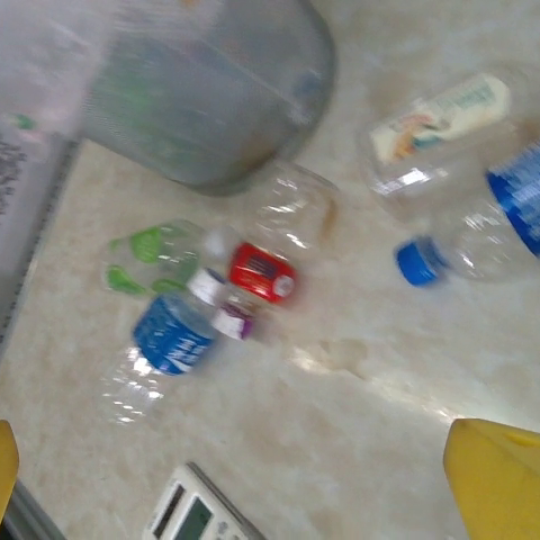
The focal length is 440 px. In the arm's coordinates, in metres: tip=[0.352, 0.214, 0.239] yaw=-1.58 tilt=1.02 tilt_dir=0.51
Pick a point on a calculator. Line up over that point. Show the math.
Calculator: at (197, 520)
Going straight down, the gripper lands at: (473, 444)
Error right in the image ≈ -0.208 m
Error up in the image ≈ -0.054 m
Image right, in the arm's axes = (cos(yaw), sin(yaw)) = (cos(-1.58), sin(-1.58)) = (-0.009, -1.000)
Image up, in the arm's axes = (-sin(yaw), cos(yaw)) = (1.000, -0.009)
Move = error right × image right + error up × image up = -0.208 × (-0.009, -1.000) + (-0.054) × (1.000, -0.009) = (-0.052, 0.208) m
Target = tip + move = (0.352, 0.214) + (-0.052, 0.208) = (0.300, 0.422) m
Distance to move = √((-0.052)² + 0.208²) = 0.214 m
Lined up to begin with (within 0.02 m)? 0.214 ≥ 0.02, so no
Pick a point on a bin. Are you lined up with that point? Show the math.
Bin: at (205, 101)
Going straight down, the gripper lands at: (473, 444)
Error right in the image ≈ -0.113 m
Error up in the image ≈ 0.240 m
Image right, in the arm's axes = (cos(yaw), sin(yaw)) = (cos(-1.58), sin(-1.58)) = (-0.009, -1.000)
Image up, in the arm's axes = (-sin(yaw), cos(yaw)) = (1.000, -0.009)
Move = error right × image right + error up × image up = -0.113 × (-0.009, -1.000) + 0.240 × (1.000, -0.009) = (0.241, 0.111) m
Target = tip + move = (0.352, 0.214) + (0.241, 0.111) = (0.593, 0.325) m
Distance to move = √(0.241² + 0.111²) = 0.265 m
Lined up (within 0.02 m)? 0.265 ≥ 0.02, so no
